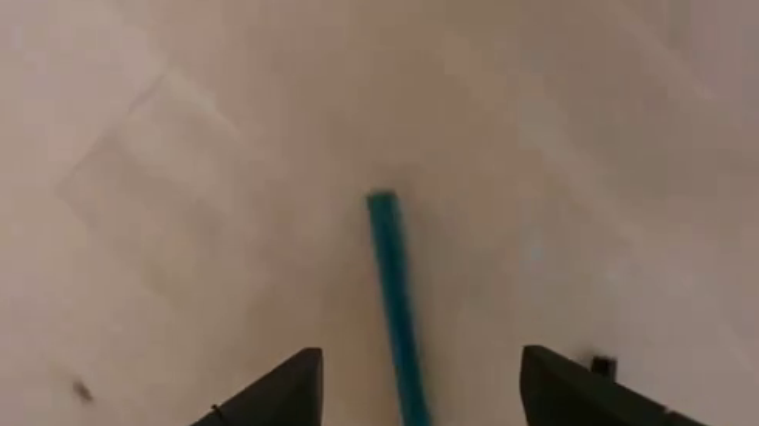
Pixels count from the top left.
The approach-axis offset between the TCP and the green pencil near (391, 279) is 0.03m.
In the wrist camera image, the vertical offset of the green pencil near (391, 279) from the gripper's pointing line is 0.01m up.
